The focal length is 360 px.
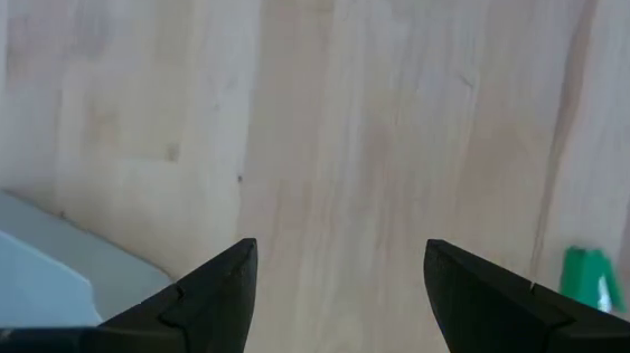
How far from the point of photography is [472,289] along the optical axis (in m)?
0.08

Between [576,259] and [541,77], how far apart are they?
4.27 inches

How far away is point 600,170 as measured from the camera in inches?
8.52

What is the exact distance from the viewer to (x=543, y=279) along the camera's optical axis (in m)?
0.22

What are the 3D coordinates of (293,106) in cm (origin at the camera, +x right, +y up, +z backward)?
(-1.4, 4.5, -23.5)

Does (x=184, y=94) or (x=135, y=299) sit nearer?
(x=135, y=299)

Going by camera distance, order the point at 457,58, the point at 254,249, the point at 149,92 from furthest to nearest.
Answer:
the point at 149,92
the point at 457,58
the point at 254,249

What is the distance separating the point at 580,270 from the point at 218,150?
0.753 ft

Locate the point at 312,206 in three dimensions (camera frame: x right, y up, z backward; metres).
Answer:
(-0.002, -0.019, -0.236)

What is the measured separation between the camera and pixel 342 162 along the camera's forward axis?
233mm

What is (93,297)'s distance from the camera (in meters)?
0.18

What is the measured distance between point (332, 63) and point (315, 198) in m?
0.09

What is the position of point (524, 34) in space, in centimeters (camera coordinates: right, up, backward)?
(12.3, 8.4, -21.8)

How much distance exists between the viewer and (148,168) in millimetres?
247

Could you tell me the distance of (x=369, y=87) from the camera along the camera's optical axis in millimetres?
229

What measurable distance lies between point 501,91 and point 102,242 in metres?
0.28

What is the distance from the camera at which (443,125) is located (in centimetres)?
22.5

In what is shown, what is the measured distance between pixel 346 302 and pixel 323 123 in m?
0.12

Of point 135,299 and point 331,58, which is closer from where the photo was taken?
point 135,299

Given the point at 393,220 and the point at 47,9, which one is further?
the point at 47,9

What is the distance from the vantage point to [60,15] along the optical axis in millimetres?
250

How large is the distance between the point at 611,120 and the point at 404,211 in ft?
0.42

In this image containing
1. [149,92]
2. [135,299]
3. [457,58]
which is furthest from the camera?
[149,92]
